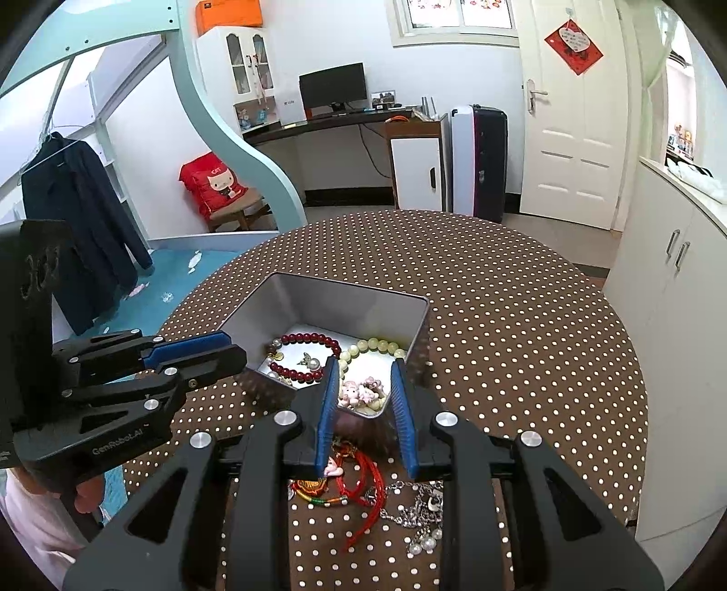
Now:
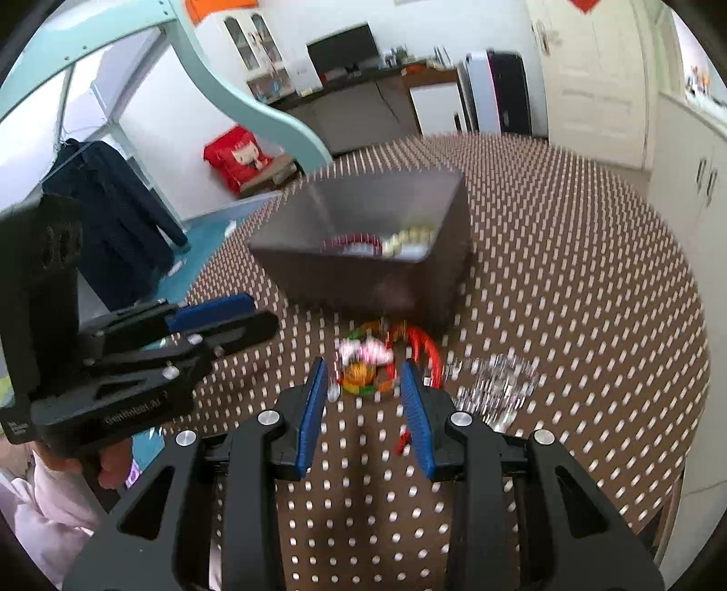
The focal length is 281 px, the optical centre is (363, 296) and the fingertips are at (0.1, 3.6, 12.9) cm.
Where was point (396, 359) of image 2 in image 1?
[345, 472]
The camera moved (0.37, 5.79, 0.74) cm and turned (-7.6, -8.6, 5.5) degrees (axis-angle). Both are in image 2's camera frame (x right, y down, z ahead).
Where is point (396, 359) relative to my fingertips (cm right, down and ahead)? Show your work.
Match in image 1: (345, 472)
Lens distortion: too large to triangulate
Depth by eye ≈ 17.1 cm
Right of the camera = (x − centre x) × depth / focal length = (396 − 363) × 17.1 / 281 = 2.0 cm
Down from the camera = (y − centre y) × depth / focal length = (359 − 296) × 17.1 / 281 = 3.8 cm
From the fingertips = (right, down, depth) − fingertips = (2.0, 3.8, 17.1) − (0.1, 3.6, 12.9) = (1.9, 0.2, 4.2) cm
Is that point where the fingertips would close? no
